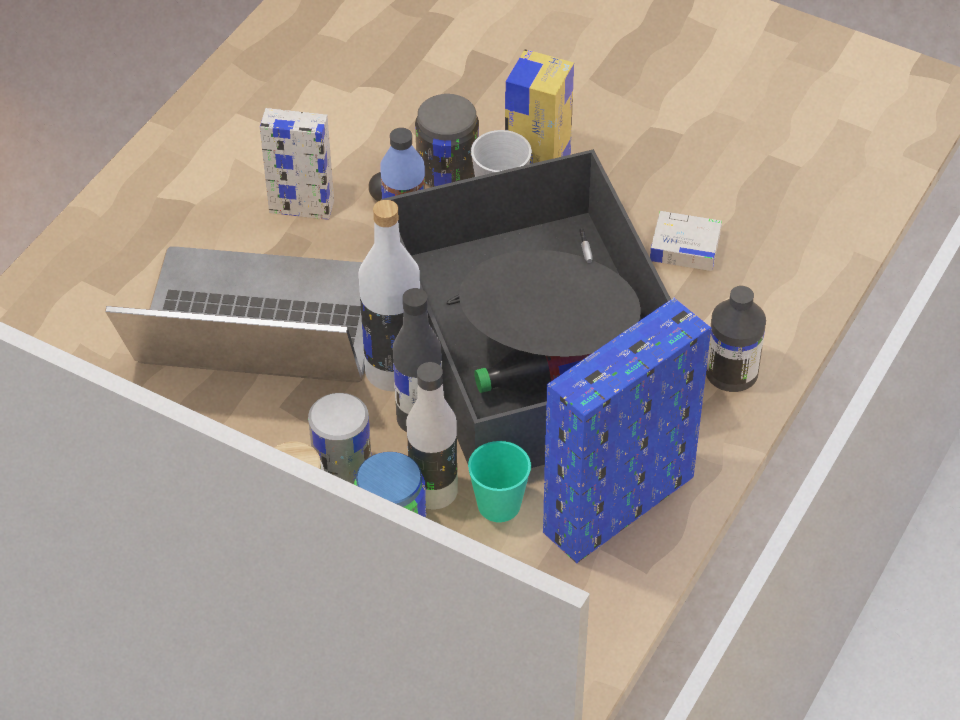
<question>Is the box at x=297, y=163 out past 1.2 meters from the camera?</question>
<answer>Yes.</answer>
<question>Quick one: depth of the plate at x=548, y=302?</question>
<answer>2.78 meters.</answer>
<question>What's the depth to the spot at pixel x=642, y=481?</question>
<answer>2.62 meters.</answer>
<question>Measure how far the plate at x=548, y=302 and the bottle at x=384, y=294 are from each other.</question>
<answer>0.24 meters.</answer>
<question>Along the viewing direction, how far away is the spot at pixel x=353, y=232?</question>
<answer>3.00 meters.</answer>
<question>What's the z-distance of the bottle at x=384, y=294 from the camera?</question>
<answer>2.67 meters.</answer>
